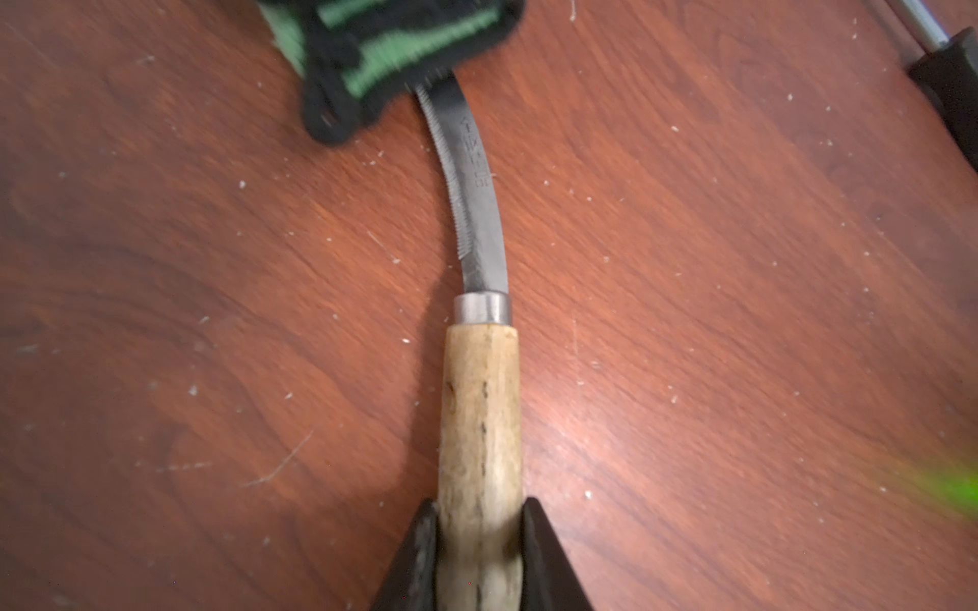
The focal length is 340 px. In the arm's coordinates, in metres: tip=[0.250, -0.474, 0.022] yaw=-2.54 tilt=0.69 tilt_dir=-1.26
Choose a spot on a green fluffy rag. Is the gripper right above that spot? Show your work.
Green fluffy rag: at (390, 47)
Where the gripper would land: (481, 509)
Error right in the picture ~ -0.029 m
Error up in the picture ~ 0.120 m
Picture right, in the arm's axes = (cos(yaw), sin(yaw)) = (cos(-2.54), sin(-2.54)) = (-0.824, -0.566)
Picture up, in the arm's axes = (-sin(yaw), cos(yaw)) = (0.566, -0.824)
Move = error right * picture right + error up * picture up = -0.029 * (-0.824, -0.566) + 0.120 * (0.566, -0.824) = (0.092, -0.082) m
Target = tip + move = (0.250, -0.474) + (0.092, -0.082) = (0.342, -0.556) m
Distance to move = sqrt(0.092**2 + (-0.082)**2) = 0.123 m
Lined up (within 0.02 m)? 0.123 >= 0.02, so no
